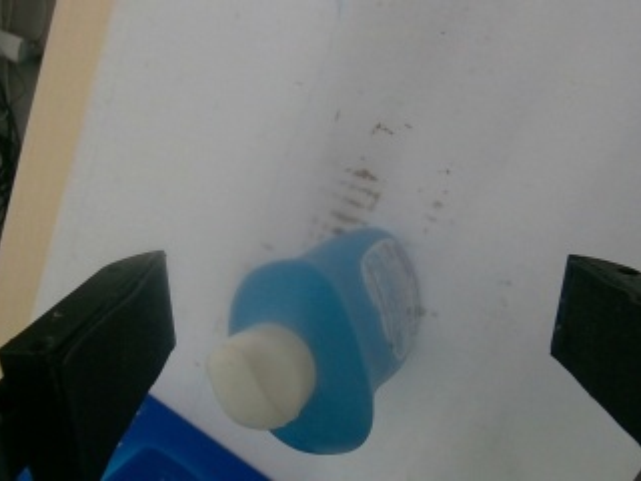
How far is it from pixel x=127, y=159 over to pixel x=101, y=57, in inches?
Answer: About 4 inches.
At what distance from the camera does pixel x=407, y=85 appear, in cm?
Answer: The depth is 30 centimetres.
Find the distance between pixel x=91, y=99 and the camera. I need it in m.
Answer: Somewhere near 0.39 metres.
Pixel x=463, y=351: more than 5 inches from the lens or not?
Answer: Yes
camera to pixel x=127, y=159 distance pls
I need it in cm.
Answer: It's about 38 centimetres away.
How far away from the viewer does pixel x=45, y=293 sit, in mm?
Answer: 432 millimetres, roughly.
